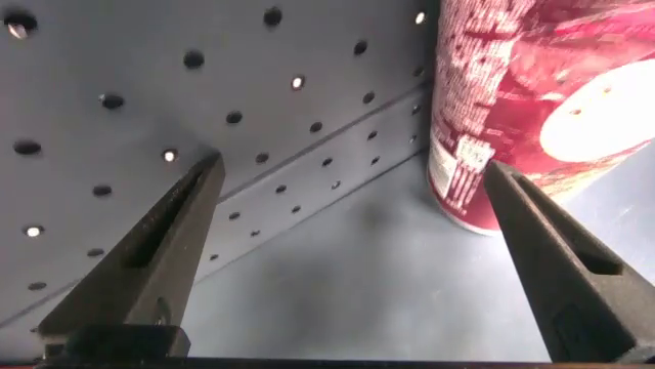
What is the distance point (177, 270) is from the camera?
0.090 metres

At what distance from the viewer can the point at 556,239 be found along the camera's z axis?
0.088m

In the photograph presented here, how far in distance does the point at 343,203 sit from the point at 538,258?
0.369ft

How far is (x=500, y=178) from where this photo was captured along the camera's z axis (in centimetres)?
11.5

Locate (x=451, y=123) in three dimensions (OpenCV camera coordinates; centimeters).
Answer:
(5.0, -2.6, 13.3)

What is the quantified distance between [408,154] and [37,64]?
17.0cm

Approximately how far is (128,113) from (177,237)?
0.042 meters

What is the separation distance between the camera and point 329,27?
111 mm

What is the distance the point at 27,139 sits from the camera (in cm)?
9.2

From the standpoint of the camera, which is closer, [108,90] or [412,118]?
[108,90]

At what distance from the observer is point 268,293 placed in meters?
0.178

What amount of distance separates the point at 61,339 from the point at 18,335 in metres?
0.132

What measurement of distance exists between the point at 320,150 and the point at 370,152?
0.035 meters

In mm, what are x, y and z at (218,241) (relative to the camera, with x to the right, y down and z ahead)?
(-56, 27, 172)

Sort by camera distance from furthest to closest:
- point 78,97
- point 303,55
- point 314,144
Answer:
point 314,144, point 303,55, point 78,97

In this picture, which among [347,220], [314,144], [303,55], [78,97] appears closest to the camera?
[78,97]

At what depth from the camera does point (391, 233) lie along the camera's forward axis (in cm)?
18.2

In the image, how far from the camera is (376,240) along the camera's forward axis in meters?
0.181

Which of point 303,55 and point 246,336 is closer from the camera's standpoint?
point 303,55

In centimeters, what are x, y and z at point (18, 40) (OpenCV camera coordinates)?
(-7.0, -3.4, 7.5)

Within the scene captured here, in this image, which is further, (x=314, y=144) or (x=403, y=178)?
(x=403, y=178)

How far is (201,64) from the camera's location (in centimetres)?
10.0

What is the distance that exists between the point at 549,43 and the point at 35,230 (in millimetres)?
171
